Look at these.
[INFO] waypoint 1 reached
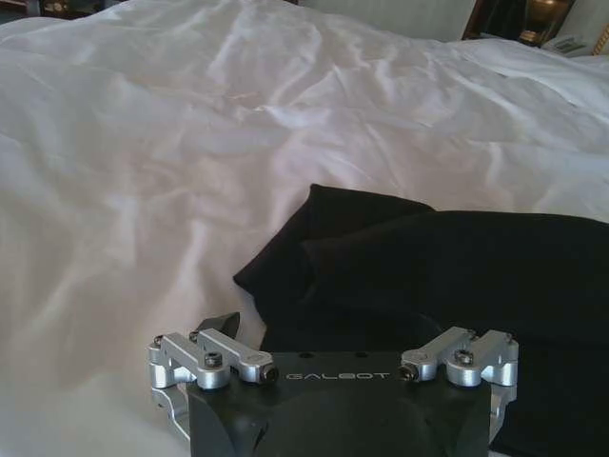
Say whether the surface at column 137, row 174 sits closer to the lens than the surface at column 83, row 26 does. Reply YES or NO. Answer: YES
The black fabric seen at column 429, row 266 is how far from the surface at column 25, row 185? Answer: 28.5 cm or so.
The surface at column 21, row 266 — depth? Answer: Close to 20.9 cm.
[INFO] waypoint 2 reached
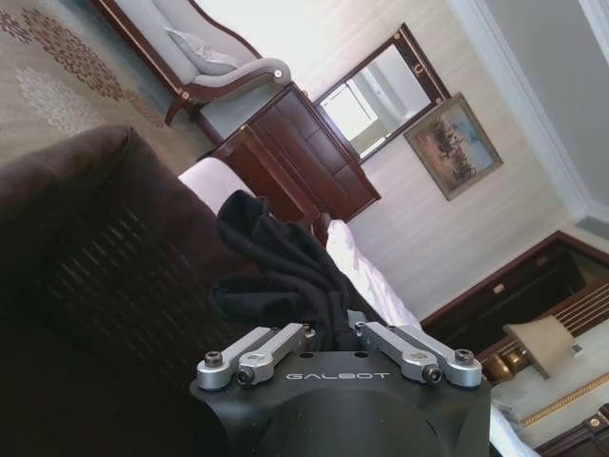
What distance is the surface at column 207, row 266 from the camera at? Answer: Depth: 35.9 cm.
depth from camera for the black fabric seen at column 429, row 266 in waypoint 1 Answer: Depth: 25.4 cm.
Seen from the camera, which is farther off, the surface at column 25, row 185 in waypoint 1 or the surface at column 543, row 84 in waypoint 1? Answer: The farther one is the surface at column 543, row 84 in waypoint 1.
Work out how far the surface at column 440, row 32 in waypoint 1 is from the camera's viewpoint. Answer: Around 335.3 cm.
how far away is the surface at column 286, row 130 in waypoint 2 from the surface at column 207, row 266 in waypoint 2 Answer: It comes to 266.6 cm.
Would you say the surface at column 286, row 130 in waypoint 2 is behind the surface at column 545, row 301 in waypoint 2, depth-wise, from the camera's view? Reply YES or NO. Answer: NO
